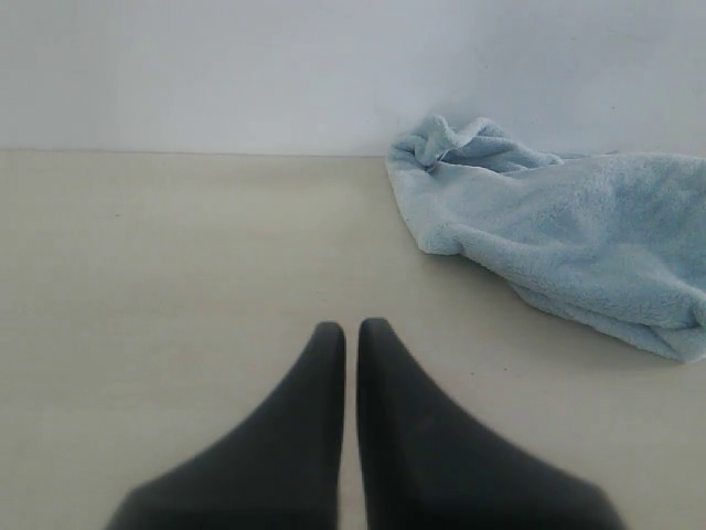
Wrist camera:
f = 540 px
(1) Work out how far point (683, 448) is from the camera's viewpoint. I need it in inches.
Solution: 12.8 in
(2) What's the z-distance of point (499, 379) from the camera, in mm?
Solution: 367 mm
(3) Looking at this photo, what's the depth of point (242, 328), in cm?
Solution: 40.2 cm
